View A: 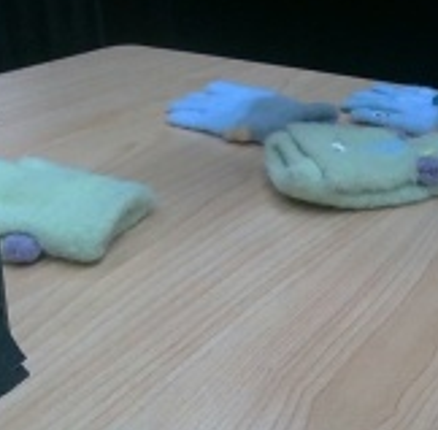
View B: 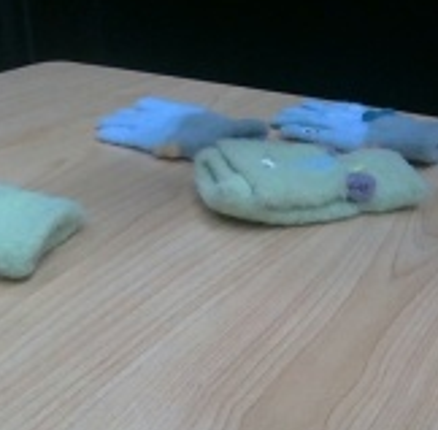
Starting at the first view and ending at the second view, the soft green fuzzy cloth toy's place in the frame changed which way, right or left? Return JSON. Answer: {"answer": "left"}
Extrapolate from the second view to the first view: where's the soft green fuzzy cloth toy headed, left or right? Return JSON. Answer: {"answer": "right"}
